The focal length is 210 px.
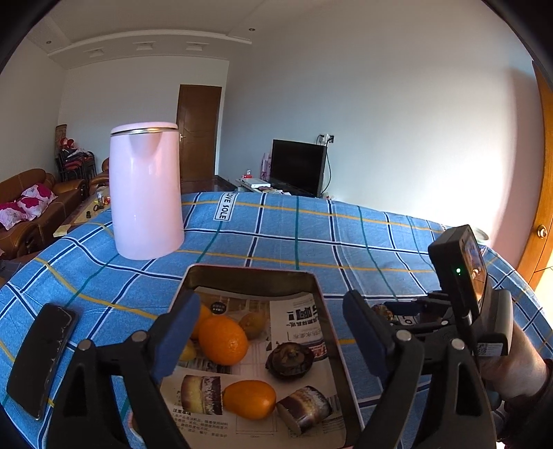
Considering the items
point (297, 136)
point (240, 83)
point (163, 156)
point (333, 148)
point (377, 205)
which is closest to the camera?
point (163, 156)

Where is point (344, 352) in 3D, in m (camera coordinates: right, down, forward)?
(0.079, 0.124, 0.190)

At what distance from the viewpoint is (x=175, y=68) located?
2806mm

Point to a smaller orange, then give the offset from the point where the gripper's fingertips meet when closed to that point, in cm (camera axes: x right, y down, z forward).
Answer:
(249,399), offset (-1.4, 7.9, -1.5)

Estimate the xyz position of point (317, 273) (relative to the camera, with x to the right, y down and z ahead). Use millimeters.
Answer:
(73, 58, 320)

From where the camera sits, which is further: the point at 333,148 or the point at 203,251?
the point at 333,148

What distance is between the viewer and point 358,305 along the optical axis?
0.09 m

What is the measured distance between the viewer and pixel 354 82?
50.42 inches

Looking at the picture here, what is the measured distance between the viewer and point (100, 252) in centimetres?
28.3

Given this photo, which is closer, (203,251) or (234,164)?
(203,251)

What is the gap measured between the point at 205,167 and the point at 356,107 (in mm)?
3508

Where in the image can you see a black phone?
(41,355)

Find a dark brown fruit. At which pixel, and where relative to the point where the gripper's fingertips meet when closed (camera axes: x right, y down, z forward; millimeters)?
(289,357), offset (17, 69, 29)

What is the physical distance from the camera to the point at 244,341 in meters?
0.16

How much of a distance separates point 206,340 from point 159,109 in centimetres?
433.7

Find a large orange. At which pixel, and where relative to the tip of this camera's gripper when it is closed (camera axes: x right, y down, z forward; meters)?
[223,340], offset (-0.038, 0.048, 0.021)

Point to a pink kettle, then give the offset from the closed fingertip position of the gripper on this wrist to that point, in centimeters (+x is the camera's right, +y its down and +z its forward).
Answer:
(147,190), offset (-18.2, -10.3, 14.0)

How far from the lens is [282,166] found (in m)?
2.02

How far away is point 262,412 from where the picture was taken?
0.11m

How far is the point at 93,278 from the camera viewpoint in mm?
228

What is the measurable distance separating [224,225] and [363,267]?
0.28m

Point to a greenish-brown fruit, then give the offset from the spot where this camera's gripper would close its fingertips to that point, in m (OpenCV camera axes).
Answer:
[253,325], offset (-0.017, 0.053, 0.066)

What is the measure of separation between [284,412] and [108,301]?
239mm
